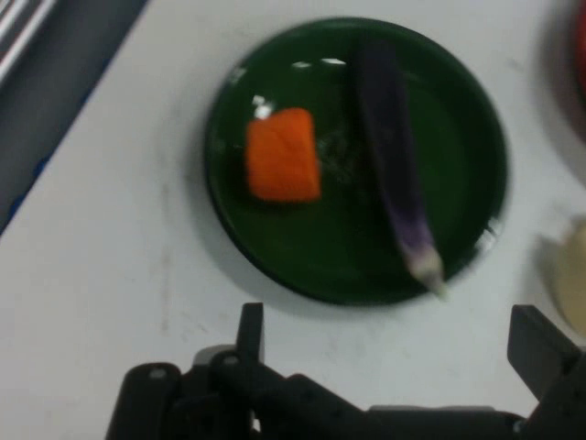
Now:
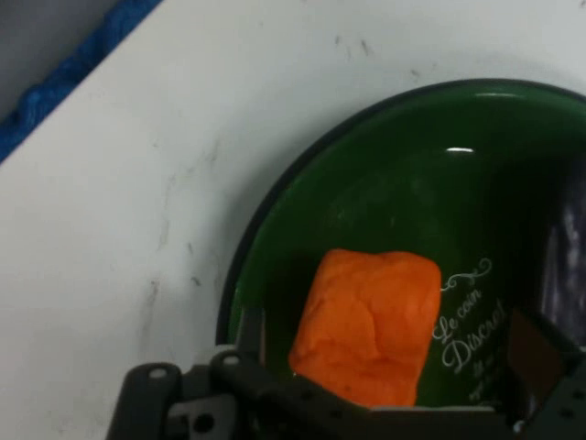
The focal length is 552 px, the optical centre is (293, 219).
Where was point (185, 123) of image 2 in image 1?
[159, 80]
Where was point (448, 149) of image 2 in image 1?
[306, 56]
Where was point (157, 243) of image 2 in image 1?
[161, 144]
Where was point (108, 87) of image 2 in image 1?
[112, 73]
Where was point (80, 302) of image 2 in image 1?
[126, 186]
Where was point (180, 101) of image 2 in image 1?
[154, 70]
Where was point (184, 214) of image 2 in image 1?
[172, 126]
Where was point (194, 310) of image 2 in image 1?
[192, 174]
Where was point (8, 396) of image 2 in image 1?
[98, 247]
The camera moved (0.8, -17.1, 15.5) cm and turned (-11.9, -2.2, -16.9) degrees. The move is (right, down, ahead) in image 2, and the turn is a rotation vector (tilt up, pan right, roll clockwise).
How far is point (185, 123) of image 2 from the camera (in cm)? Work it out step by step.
Same point in image 1: (159, 80)
Lens distortion: small
With the camera's turn undone = (159, 80) rotated by (11.9, 2.2, 16.9) degrees = (238, -81)
Shift in y = -81 - 123 = -204 px
Pixels from centre = -81 - 219 = -300 px
Depth = (focal length * move down - pixels from centre * move ahead) / shift = (552 * (-17.1) - (-300) * 15.5) / (-204) = (-9439.2 - (-4650)) / (-204) = -4789.2 / (-204) = 23.5 cm
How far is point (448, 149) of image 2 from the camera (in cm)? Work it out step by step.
Same point in image 1: (306, 56)
Lens distortion: small
With the camera's turn undone = (306, 56) rotated by (11.9, 2.2, 16.9) degrees = (398, -62)
Shift in y = -62 - 149 = -211 px
Pixels from centre = -62 - 219 = -281 px
Depth = (focal length * move down - pixels from centre * move ahead) / shift = (552 * (-17.1) - (-281) * 15.5) / (-211) = (-9439.2 - (-4355.5)) / (-211) = -5083.7 / (-211) = 24.1 cm
